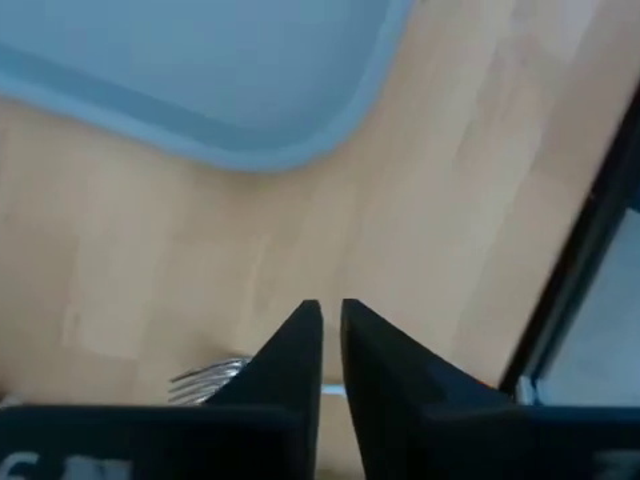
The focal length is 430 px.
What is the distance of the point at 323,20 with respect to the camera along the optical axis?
224mm

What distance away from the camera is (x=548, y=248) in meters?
0.29

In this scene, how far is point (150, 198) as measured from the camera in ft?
0.73

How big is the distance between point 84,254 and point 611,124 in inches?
12.69

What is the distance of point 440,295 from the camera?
0.922ft

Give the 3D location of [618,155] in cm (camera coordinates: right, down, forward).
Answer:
(18.6, -5.3, 28.6)

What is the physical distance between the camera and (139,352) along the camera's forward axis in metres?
0.24

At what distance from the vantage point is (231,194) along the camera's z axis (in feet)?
0.77

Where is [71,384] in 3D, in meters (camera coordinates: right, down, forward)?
(-0.143, 0.083, 0.235)

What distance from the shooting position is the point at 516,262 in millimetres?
289

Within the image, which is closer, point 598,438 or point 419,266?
point 598,438

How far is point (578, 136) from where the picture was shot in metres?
0.28

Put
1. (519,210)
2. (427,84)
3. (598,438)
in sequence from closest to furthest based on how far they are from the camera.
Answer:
1. (598,438)
2. (427,84)
3. (519,210)

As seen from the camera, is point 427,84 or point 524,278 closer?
point 427,84

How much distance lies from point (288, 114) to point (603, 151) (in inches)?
7.96

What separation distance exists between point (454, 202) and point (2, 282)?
25.9 centimetres

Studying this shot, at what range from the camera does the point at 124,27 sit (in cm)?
20.2

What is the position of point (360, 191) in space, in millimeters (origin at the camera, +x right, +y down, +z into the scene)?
(23, -28, 251)

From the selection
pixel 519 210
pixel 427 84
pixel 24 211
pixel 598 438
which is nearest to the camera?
pixel 598 438

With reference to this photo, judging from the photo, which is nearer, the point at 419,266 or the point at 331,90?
the point at 331,90

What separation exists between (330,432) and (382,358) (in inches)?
9.25

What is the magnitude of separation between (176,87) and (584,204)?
0.855 ft

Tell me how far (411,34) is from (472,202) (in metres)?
0.10
